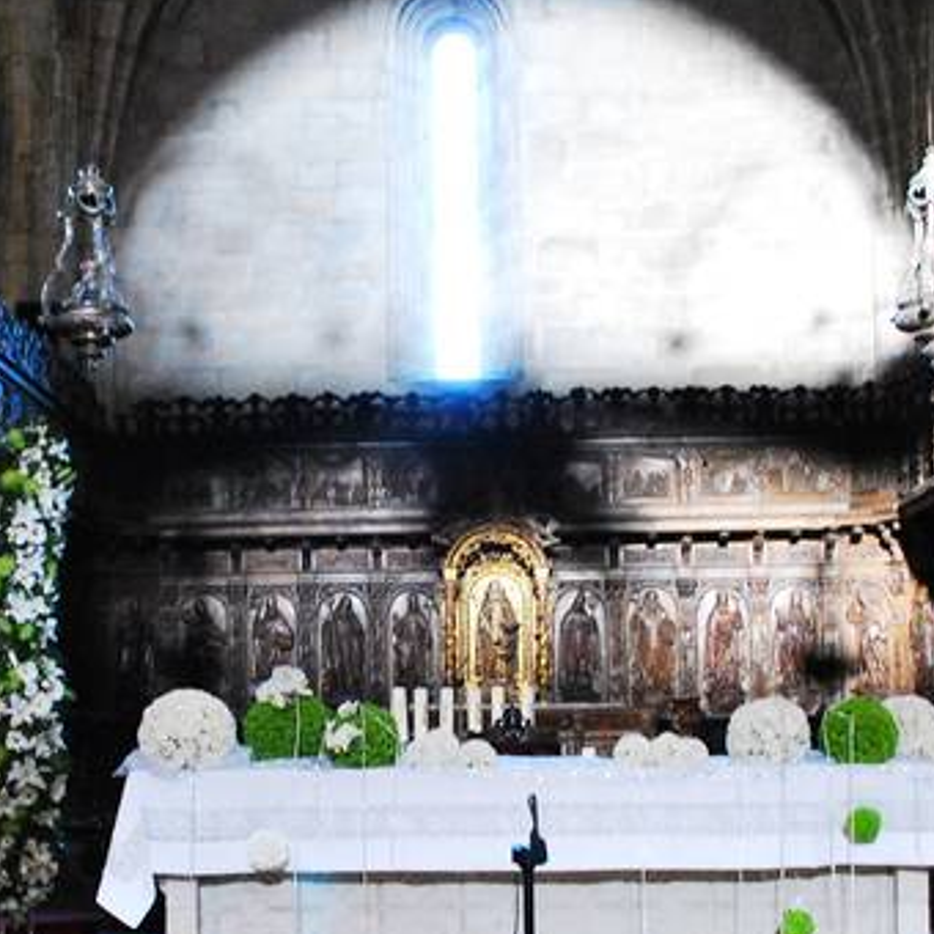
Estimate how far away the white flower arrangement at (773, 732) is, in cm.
595.7
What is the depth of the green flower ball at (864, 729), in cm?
573.0
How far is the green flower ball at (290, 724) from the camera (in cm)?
610.5
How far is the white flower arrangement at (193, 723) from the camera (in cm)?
577.7
